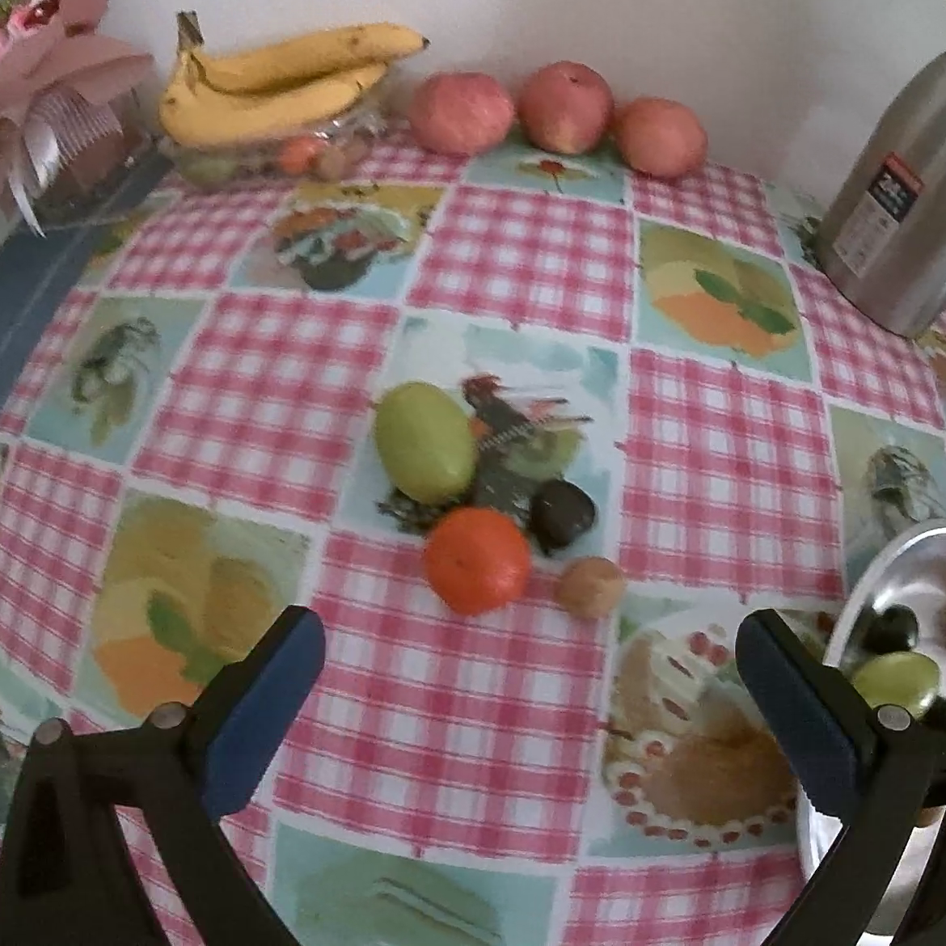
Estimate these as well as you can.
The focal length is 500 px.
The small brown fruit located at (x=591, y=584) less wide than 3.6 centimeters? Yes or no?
Yes.
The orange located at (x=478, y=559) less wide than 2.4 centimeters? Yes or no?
No.
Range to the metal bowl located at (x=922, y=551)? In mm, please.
193 millimeters, roughly.
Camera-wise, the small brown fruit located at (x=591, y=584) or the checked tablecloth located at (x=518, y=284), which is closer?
The small brown fruit is closer.
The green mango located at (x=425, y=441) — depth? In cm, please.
18 centimeters.
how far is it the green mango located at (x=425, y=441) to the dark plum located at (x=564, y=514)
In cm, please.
Around 6 centimeters, point to point.
